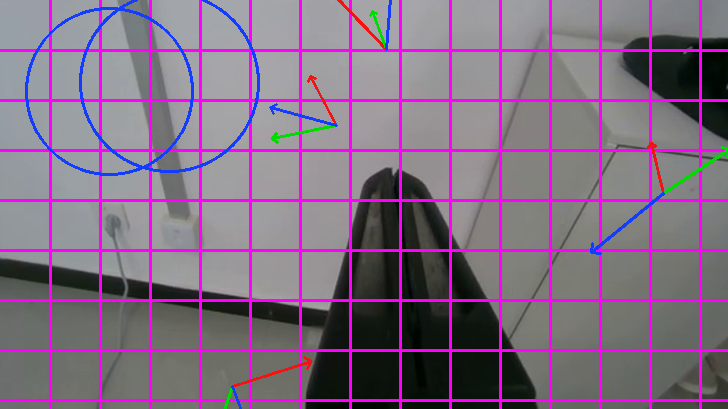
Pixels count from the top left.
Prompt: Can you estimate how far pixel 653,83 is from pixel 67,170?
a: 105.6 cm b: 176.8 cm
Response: a

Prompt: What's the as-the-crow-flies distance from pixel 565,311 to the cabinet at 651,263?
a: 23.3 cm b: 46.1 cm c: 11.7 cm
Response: c

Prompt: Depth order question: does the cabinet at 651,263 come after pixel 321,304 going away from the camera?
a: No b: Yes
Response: a

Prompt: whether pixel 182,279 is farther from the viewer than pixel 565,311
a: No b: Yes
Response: b

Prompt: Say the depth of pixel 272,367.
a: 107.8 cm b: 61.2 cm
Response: a

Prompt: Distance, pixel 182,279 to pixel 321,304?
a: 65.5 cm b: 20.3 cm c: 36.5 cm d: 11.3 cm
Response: c

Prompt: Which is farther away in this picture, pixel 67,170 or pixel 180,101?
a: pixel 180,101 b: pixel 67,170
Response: b

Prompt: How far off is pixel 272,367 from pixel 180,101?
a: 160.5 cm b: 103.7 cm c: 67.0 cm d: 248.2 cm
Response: c

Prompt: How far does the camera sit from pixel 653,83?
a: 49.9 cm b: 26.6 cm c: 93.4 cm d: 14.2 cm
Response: a

